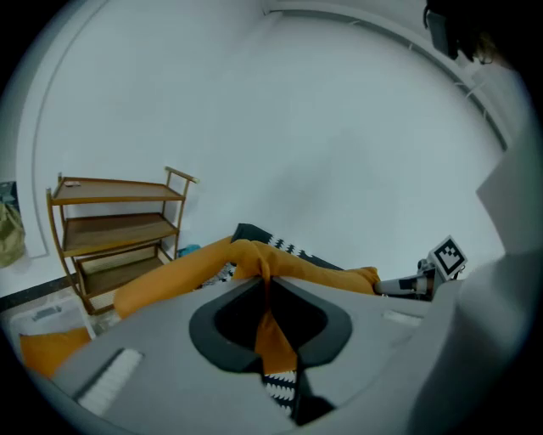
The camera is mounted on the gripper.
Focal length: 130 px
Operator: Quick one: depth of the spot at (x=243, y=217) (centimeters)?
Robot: 77 cm
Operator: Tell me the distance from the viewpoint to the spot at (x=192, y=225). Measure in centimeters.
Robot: 90 cm
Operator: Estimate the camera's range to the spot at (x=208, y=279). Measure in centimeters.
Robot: 52 cm
